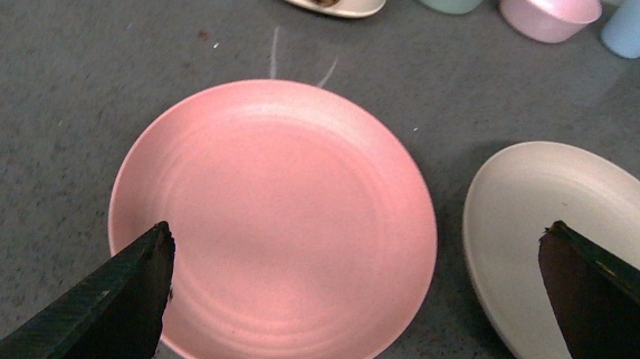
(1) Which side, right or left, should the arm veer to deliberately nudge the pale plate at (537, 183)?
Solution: right
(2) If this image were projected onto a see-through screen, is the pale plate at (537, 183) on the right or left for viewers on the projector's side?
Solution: right
